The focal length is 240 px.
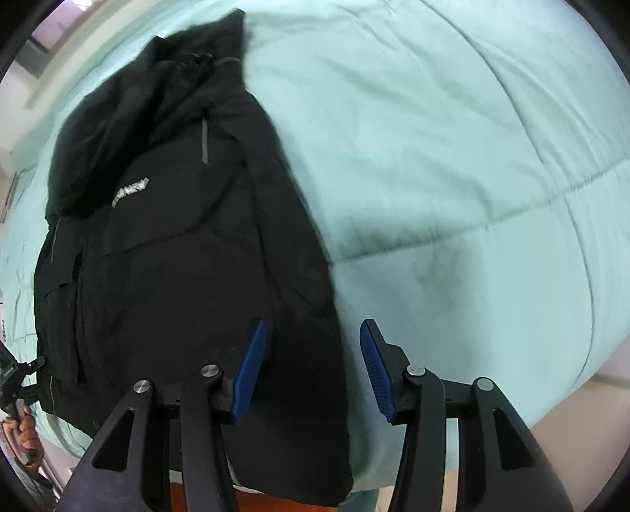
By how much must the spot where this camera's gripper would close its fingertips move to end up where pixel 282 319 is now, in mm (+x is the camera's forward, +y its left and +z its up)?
(36, 21, 1)

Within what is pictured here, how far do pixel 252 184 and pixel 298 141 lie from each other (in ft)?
0.195

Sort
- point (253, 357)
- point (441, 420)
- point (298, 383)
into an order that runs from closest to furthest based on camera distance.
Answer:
point (441, 420)
point (253, 357)
point (298, 383)

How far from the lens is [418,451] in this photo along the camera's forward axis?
0.142 feet

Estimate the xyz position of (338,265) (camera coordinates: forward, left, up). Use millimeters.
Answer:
(182, -21, 2)

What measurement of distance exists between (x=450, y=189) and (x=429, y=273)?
0.074 m

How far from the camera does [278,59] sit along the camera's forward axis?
22.9cm

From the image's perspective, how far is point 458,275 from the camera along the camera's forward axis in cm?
16.2

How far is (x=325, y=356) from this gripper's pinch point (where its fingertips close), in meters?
0.039

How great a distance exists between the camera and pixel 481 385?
2.41 inches

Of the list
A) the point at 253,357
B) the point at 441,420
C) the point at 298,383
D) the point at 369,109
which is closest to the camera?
the point at 441,420

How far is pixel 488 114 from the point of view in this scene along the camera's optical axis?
16.7 cm

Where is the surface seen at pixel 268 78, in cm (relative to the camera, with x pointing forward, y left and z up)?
(22.4, 5.0, 22.9)

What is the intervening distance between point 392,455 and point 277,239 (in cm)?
19.3

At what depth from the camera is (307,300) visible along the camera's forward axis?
0.544 ft

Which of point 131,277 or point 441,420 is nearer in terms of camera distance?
point 441,420

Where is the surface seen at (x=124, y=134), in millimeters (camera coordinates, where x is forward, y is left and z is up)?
(186, 215, 154)

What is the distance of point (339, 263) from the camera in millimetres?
182

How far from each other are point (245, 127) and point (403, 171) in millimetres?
141

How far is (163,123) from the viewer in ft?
0.709

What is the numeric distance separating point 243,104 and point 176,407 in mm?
239

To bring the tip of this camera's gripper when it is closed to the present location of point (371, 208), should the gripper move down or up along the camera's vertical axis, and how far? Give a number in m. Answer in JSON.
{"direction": "up", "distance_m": 0.082}

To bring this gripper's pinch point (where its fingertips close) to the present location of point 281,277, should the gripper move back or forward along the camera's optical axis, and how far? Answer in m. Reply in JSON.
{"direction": "forward", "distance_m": 0.043}

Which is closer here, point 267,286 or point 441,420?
point 441,420

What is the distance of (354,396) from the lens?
0.159m

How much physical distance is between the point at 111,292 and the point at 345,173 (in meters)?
0.259

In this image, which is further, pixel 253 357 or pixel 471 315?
pixel 471 315
